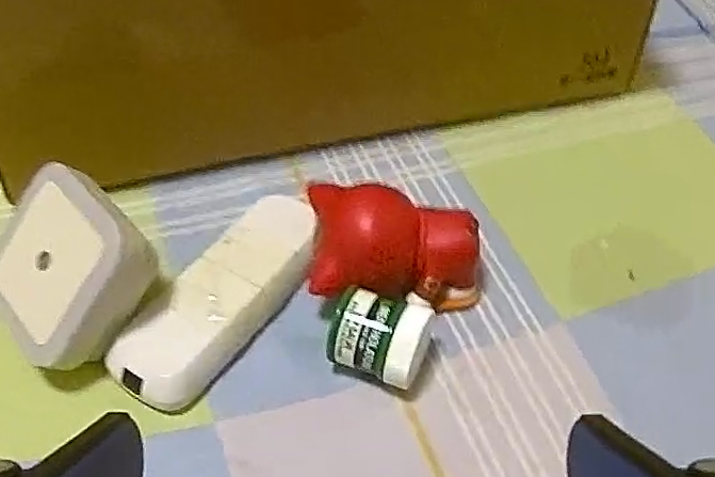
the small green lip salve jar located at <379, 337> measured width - 36 millimetres
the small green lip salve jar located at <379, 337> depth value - 279 millimetres
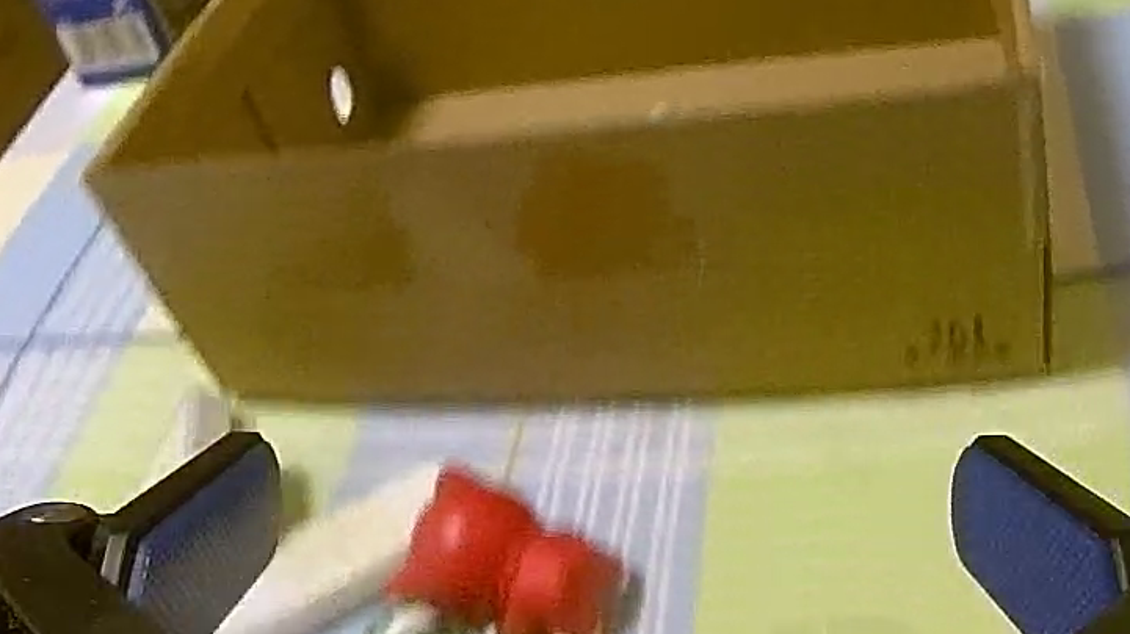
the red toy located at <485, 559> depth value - 344 millimetres
